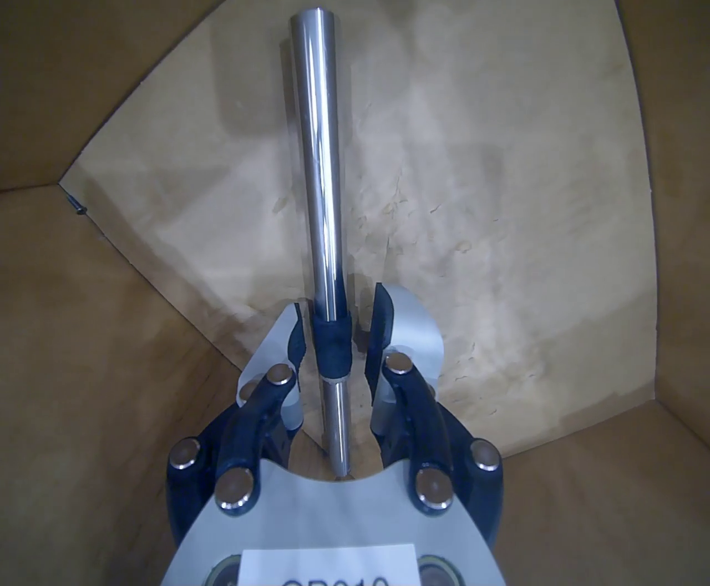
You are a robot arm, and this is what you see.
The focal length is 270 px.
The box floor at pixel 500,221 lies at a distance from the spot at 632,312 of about ten centimetres.
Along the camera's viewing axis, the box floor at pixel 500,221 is twelve centimetres out.
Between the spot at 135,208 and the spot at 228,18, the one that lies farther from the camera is the spot at 135,208.
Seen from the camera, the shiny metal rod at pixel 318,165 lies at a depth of ten centimetres.
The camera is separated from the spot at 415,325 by ten centimetres.
